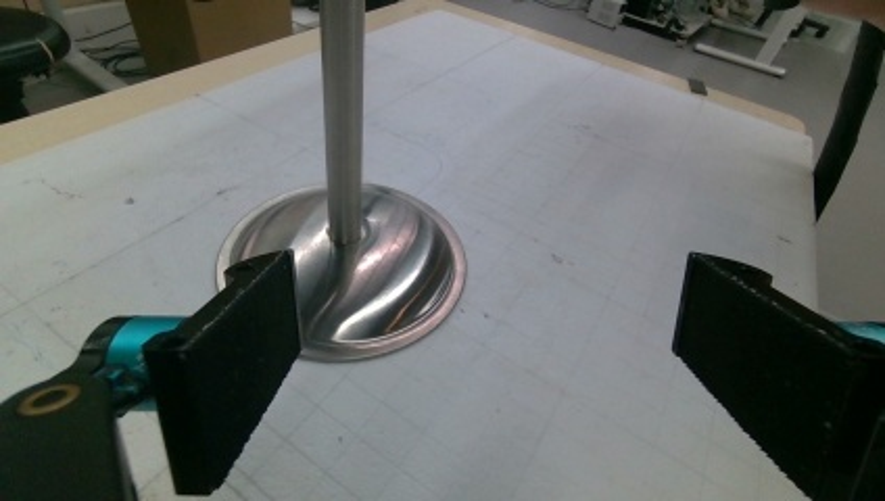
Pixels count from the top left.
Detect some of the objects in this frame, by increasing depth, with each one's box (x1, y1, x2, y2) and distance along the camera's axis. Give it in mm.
metal paper towel holder: [217, 0, 465, 361]; 272 mm
cardboard box: [125, 0, 292, 75]; 1480 mm

